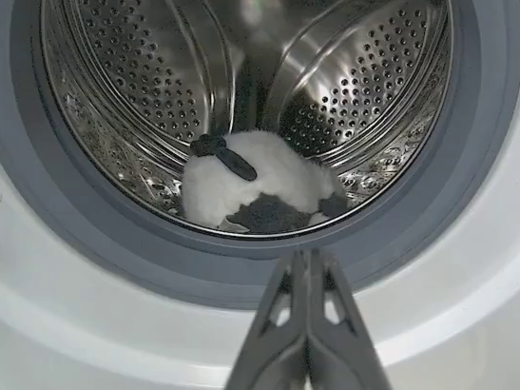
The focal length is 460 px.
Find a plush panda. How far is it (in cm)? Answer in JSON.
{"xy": [258, 190], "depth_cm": 46.3}
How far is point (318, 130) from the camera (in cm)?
72.6
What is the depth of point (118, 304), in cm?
37.8
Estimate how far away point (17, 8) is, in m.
0.253
